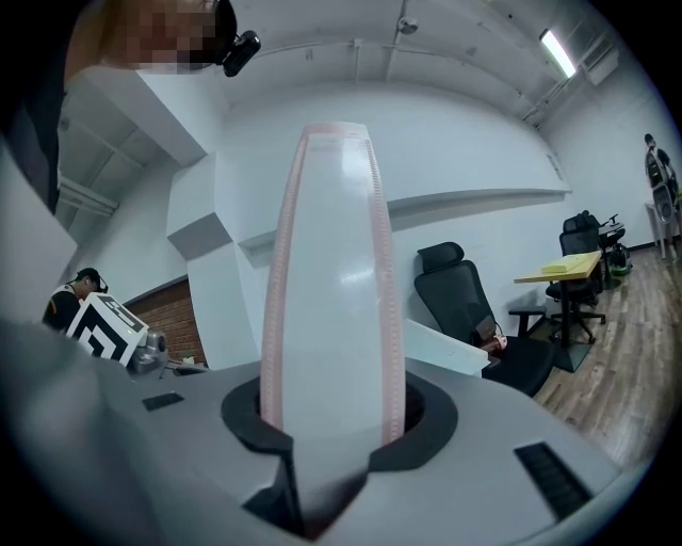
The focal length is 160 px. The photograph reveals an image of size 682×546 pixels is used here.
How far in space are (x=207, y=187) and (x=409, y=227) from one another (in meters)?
1.349

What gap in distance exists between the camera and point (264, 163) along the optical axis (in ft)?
3.042

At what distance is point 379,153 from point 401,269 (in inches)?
33.19

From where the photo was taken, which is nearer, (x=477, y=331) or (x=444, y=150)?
(x=477, y=331)

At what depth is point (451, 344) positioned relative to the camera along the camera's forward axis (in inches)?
19.21

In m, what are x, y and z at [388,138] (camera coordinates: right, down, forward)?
(0.366, -1.030, 1.004)

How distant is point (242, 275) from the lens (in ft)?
2.839

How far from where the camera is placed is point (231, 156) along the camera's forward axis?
2.972ft

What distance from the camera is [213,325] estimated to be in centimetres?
79.6

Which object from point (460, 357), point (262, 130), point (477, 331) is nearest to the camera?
point (460, 357)

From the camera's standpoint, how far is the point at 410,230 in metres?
1.083

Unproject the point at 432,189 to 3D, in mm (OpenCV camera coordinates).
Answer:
(632, -572, 957)

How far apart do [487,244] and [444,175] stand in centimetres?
70.0

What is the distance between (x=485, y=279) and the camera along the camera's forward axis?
3.482 feet

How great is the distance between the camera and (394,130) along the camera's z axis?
1.019 meters

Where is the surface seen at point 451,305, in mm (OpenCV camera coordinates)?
(691, 212, 882)

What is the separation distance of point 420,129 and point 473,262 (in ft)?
3.999

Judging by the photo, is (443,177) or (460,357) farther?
(443,177)

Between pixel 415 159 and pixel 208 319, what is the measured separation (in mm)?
1769

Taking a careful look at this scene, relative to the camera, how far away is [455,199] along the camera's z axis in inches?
43.81

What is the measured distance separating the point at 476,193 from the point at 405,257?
91.5 centimetres

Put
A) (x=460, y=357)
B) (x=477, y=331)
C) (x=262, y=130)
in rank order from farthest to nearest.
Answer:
(x=262, y=130) > (x=477, y=331) > (x=460, y=357)

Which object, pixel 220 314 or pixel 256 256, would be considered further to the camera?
pixel 256 256
